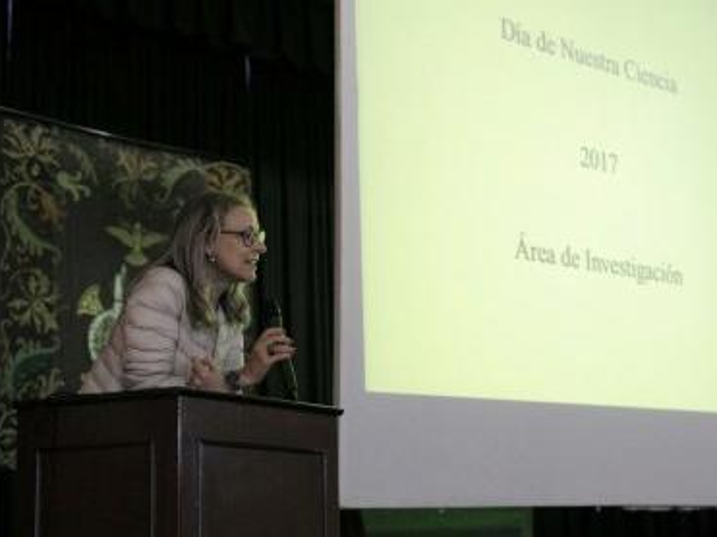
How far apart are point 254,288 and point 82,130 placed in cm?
75

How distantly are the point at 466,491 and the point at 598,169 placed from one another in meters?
0.93

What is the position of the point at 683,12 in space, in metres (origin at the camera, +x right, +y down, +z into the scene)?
(0.88, -0.69, 3.67)

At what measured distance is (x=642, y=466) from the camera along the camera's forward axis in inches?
127

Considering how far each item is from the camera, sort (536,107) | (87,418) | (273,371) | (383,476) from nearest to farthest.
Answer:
(87,418)
(383,476)
(536,107)
(273,371)

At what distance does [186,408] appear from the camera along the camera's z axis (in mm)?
2070

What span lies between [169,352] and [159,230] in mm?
1710

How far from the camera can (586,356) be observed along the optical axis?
322cm

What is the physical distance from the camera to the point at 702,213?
3.55 meters

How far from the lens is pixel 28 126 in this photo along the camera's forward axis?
3759 millimetres

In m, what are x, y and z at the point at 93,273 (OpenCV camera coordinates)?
(-0.75, 0.01, 3.88)

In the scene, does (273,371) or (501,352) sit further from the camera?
(273,371)

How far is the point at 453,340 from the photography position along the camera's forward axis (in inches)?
117

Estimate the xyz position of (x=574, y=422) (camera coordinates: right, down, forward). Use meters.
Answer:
(0.50, 0.35, 3.14)

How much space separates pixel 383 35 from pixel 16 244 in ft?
4.22

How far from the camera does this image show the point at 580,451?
10.3ft

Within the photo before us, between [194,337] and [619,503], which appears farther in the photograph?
[619,503]

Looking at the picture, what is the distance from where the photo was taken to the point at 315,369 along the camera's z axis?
4.37m

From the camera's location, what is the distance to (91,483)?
7.09 ft

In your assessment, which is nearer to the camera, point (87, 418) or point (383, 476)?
point (87, 418)

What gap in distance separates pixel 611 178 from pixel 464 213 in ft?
1.70

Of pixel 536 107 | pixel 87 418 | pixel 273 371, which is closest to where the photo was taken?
pixel 87 418

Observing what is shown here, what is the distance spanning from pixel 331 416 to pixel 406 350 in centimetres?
55
